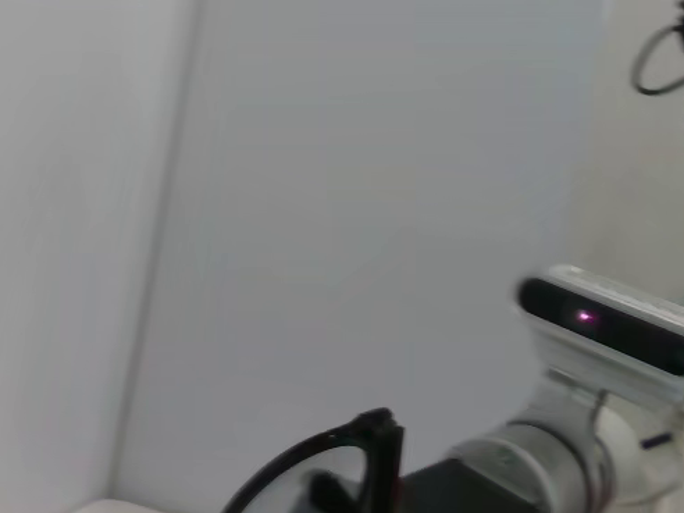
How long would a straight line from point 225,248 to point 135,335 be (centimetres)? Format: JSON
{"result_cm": 12.5}
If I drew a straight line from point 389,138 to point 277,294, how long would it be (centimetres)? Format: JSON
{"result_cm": 18.0}
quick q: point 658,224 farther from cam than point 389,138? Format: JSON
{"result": true}
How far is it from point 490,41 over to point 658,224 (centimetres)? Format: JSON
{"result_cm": 90.6}
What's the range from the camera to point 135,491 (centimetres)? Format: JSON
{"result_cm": 82.1}
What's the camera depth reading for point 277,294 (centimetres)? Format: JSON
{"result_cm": 79.7}
